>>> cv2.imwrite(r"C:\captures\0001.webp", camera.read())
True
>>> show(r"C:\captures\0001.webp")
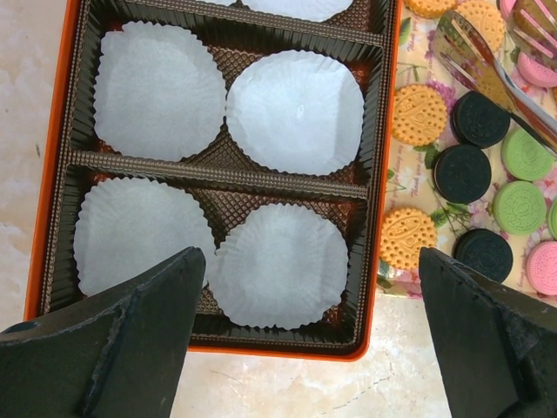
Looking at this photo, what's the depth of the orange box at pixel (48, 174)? 22.6 cm
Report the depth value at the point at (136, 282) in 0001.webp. 10.9 cm
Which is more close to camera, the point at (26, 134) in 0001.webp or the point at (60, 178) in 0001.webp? The point at (60, 178) in 0001.webp
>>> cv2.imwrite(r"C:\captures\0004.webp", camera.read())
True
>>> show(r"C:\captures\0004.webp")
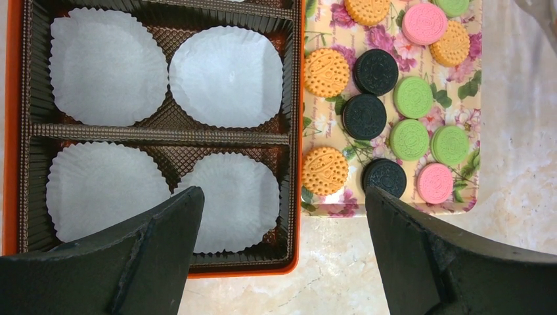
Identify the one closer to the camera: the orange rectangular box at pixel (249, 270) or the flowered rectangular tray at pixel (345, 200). The orange rectangular box
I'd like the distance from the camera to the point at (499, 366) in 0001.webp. 8.2 cm
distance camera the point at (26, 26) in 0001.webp 28.3 cm
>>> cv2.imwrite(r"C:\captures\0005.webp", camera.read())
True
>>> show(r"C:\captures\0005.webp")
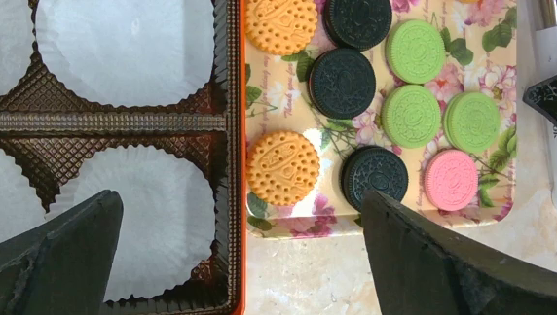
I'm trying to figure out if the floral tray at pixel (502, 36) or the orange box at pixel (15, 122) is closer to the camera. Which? The orange box
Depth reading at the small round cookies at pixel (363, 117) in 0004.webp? 28.0 cm
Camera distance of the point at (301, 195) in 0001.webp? 26.1 cm
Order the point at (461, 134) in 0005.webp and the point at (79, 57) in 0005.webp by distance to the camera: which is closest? The point at (79, 57) in 0005.webp
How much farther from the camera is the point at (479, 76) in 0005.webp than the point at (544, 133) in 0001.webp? 12.3 cm
